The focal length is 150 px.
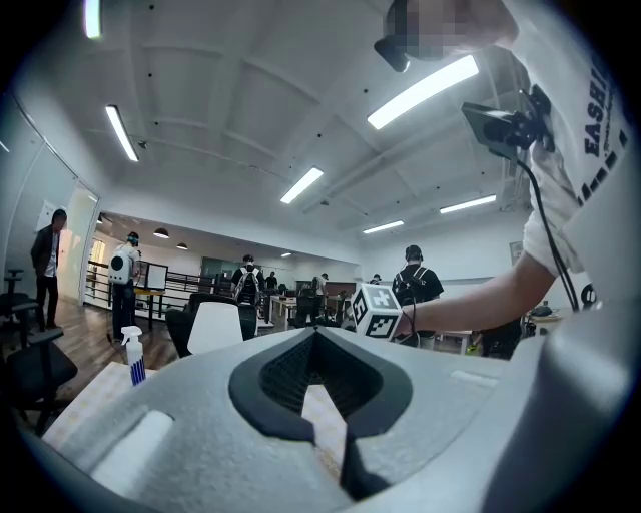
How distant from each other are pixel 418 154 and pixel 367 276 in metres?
4.491

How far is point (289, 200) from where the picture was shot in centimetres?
292.9

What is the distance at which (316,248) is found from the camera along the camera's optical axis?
4.778 meters

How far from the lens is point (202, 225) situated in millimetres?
2930

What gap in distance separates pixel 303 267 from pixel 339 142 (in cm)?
433.0

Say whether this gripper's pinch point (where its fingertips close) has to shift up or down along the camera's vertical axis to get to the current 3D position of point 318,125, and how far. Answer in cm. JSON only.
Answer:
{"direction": "up", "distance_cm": 224.8}

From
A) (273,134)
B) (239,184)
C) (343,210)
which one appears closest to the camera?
(273,134)

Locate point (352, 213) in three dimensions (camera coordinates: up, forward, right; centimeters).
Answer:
(133.4, 477.6, 112.9)

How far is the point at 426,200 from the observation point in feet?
10.823

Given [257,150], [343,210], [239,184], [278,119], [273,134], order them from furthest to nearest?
[343,210] > [239,184] > [257,150] > [273,134] > [278,119]

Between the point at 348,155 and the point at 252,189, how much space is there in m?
2.596

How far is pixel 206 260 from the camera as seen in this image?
15.934 ft

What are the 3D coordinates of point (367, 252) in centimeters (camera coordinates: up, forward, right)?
(7.1, 594.0, 200.6)

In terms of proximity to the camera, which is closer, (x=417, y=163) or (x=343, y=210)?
(x=417, y=163)

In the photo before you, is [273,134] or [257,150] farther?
[257,150]

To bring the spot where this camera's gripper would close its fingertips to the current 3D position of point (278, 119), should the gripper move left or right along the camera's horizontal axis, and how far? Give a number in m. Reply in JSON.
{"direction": "left", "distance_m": 0.661}

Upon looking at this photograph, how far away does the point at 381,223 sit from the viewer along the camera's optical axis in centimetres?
471.9

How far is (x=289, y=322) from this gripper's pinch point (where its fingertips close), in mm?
3261

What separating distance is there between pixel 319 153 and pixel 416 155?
185.3 centimetres

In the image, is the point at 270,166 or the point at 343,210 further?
the point at 343,210

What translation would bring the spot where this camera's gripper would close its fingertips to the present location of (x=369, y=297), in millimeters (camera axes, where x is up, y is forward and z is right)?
(-21, 142, 82)

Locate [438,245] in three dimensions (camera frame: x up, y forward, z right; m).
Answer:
(0.267, 3.891, 3.669)

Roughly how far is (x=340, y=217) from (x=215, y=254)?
14.826 feet

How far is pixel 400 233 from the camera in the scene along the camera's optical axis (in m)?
4.941

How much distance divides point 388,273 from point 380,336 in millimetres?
5434

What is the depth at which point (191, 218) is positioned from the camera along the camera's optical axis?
2.788 m

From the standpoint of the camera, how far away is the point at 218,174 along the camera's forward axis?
10.514 feet
